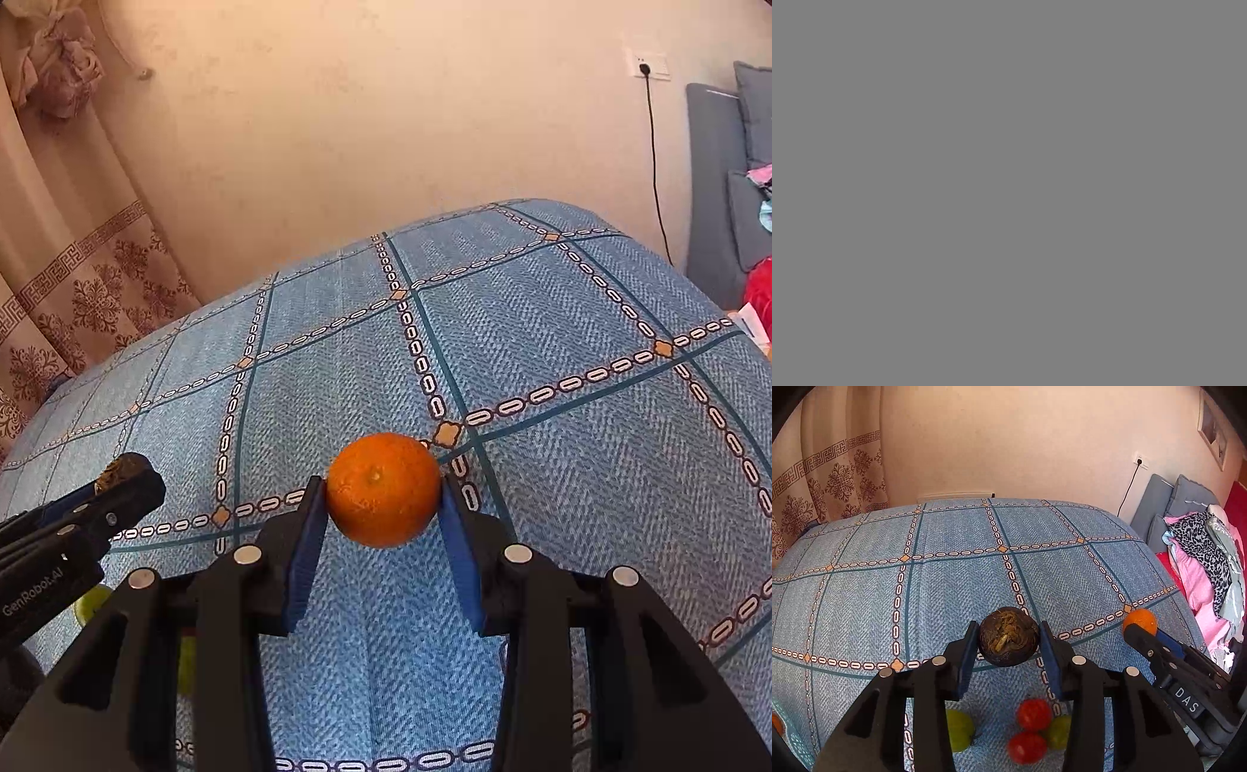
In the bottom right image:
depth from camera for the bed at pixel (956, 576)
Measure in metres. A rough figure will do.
Its depth is about 0.19 m.

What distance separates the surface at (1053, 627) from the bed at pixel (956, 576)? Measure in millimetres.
It comes to 115 mm.

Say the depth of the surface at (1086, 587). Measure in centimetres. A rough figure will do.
It's about 20 cm away.

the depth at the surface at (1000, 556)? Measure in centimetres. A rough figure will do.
Approximately 22 cm.

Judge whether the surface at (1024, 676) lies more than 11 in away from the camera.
no

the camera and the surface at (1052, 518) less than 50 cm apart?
yes

